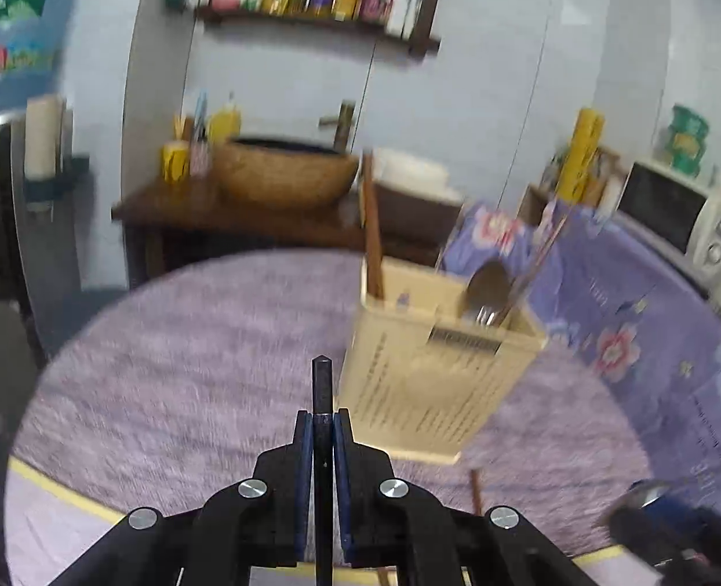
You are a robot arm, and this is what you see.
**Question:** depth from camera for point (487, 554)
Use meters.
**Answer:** 0.058 metres

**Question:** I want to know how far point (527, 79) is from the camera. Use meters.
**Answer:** 1.045 metres

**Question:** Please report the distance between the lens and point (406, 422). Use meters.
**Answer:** 0.282 metres

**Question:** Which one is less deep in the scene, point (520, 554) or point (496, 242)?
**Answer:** point (520, 554)

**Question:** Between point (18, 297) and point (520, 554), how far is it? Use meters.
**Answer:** 0.933 metres

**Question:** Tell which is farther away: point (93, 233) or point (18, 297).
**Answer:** point (93, 233)

